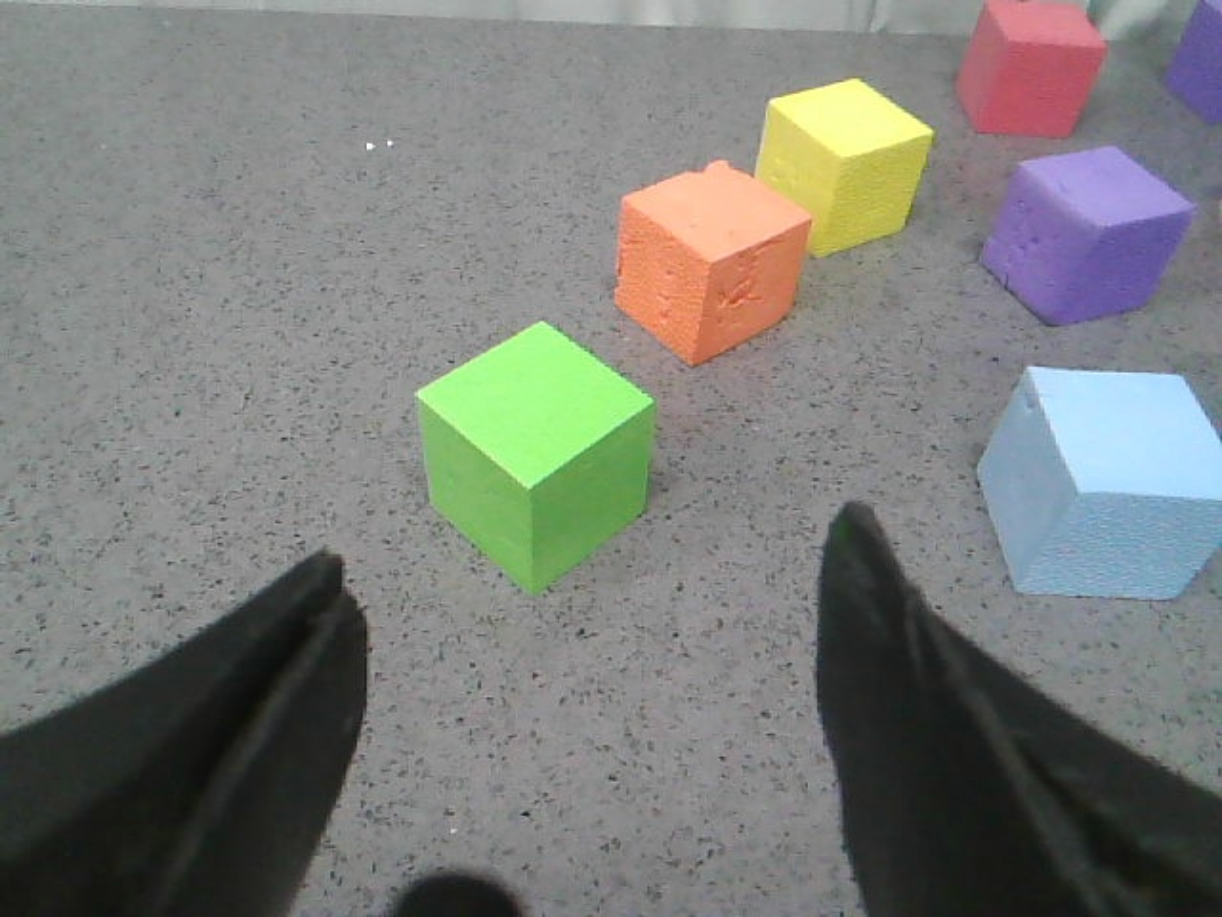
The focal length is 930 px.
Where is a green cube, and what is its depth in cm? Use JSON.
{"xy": [537, 434], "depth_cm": 31.3}
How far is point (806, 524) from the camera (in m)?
0.370
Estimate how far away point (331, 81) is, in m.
0.607
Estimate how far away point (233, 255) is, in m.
0.474
